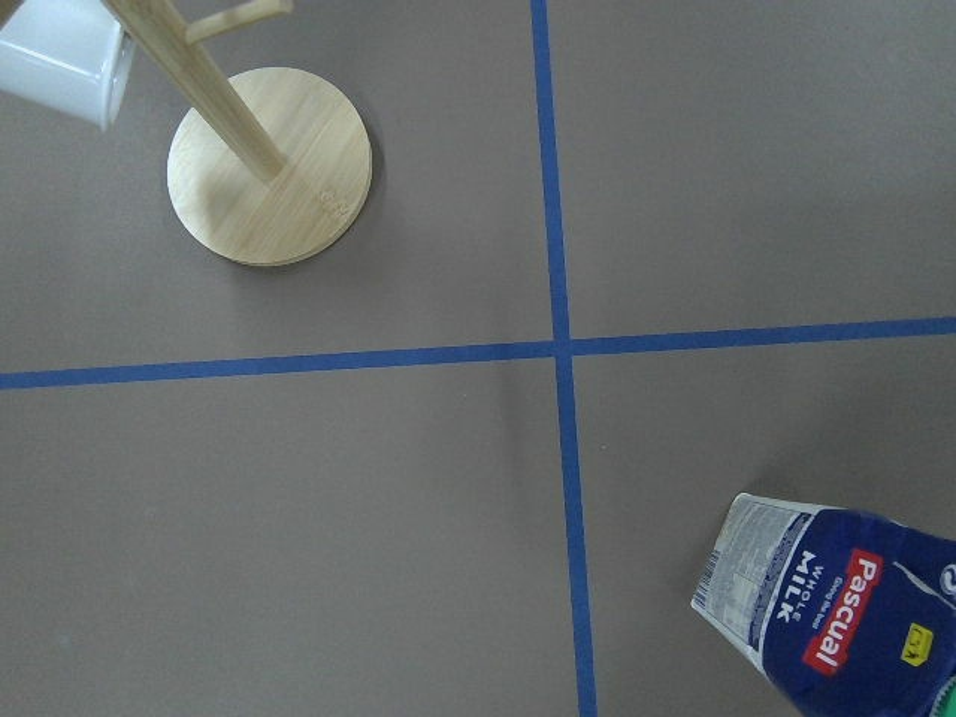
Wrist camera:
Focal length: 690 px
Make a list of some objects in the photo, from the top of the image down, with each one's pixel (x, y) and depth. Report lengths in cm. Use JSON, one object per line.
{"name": "white cup", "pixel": [72, 57], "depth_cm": 29.1}
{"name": "wooden mug rack", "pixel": [271, 166], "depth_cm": 40.9}
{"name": "blue milk carton", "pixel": [847, 613], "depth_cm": 25.0}

